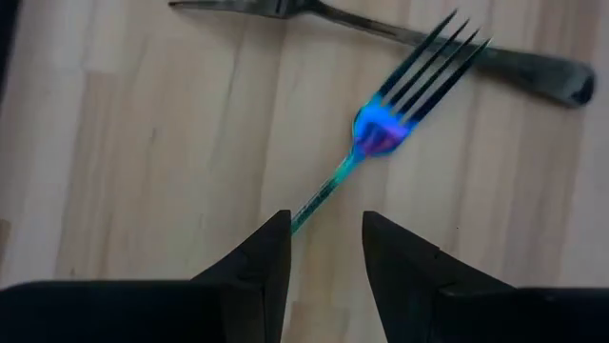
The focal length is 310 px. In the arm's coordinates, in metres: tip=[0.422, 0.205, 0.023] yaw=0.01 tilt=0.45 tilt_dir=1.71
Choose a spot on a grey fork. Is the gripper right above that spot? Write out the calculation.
Grey fork: at (557, 77)
Spot straight below the gripper: (333, 223)
Gap right in the picture ~ 0.102 m
Gap up in the picture ~ 0.064 m
Picture right, in the arm's axes = (cos(yaw), sin(yaw)) = (cos(0.01), sin(0.01)) = (1.000, 0.010)
Picture up, in the arm's axes = (-sin(yaw), cos(yaw)) = (-0.010, 1.000)
Move = gap right * picture right + gap up * picture up = 0.102 * (1.000, 0.010) + 0.064 * (-0.010, 1.000) = (0.101, 0.065) m
Goal = tip + move = (0.422, 0.205) + (0.101, 0.065) = (0.523, 0.270) m
Distance to move = sqrt(0.101**2 + 0.065**2) = 0.120 m
Lined up (within 0.02 m)? 0.120 >= 0.02, so no
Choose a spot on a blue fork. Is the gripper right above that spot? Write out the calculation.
Blue fork: at (383, 128)
Spot straight below the gripper: (333, 223)
Gap right in the picture ~ 0.021 m
Gap up in the picture ~ 0.041 m
Picture right, in the arm's axes = (cos(yaw), sin(yaw)) = (cos(0.01), sin(0.01)) = (1.000, 0.010)
Picture up, in the arm's axes = (-sin(yaw), cos(yaw)) = (-0.010, 1.000)
Move = gap right * picture right + gap up * picture up = 0.021 * (1.000, 0.010) + 0.041 * (-0.010, 1.000) = (0.021, 0.041) m
Goal = tip + move = (0.422, 0.205) + (0.021, 0.041) = (0.443, 0.246) m
Distance to move = sqrt(0.021**2 + 0.041**2) = 0.046 m
Lined up (within 0.02 m)? 0.046 >= 0.02, so no
